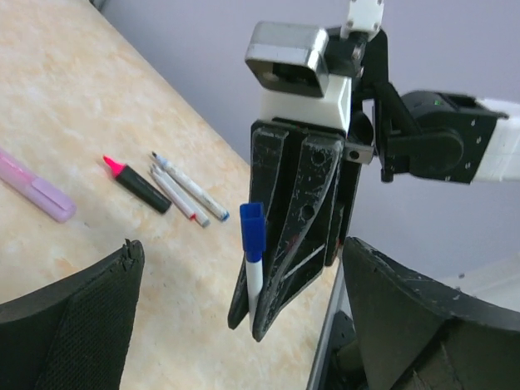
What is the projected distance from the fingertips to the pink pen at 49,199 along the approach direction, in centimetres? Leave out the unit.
13.5
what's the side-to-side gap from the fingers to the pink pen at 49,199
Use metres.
0.184 left
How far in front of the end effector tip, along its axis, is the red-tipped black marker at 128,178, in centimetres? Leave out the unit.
21.4
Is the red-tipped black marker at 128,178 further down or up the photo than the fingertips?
up
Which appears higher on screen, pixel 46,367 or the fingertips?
the fingertips
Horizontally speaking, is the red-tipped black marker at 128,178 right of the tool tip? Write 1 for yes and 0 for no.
0
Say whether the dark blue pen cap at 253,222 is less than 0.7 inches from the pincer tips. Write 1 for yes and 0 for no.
0
